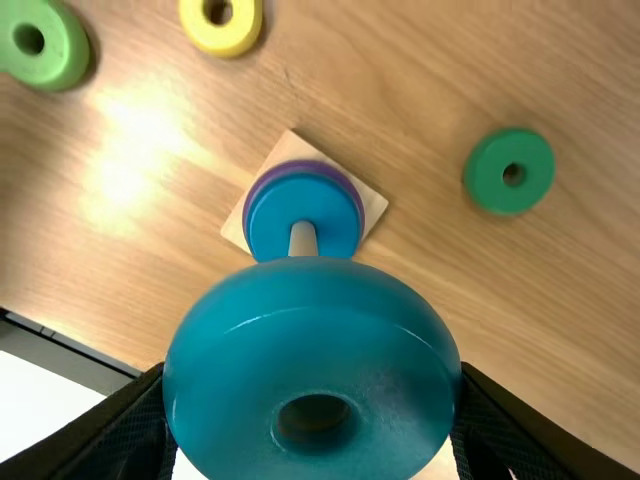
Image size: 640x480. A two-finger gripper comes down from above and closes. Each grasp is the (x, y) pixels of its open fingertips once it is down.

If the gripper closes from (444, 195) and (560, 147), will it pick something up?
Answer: Yes

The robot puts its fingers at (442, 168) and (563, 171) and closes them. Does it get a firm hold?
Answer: Yes

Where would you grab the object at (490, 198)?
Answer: [[484, 223], [523, 112]]

